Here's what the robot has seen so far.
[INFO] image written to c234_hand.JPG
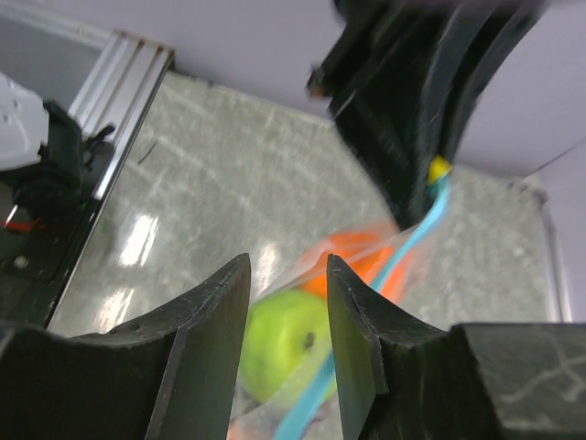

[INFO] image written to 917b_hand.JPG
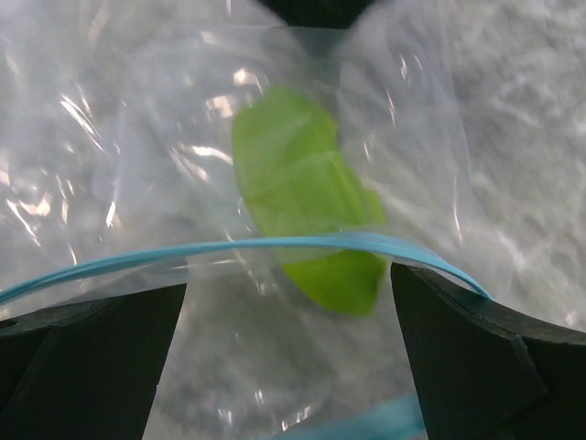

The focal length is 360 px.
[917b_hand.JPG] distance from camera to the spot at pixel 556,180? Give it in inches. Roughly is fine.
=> Estimated at 7 in.
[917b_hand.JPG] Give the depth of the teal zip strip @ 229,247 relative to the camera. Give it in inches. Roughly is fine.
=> Estimated at 7 in.
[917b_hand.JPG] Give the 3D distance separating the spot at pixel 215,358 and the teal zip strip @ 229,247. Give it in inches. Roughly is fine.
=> About 2 in.
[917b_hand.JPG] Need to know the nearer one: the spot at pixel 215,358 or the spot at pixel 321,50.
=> The spot at pixel 215,358, by the look of it.
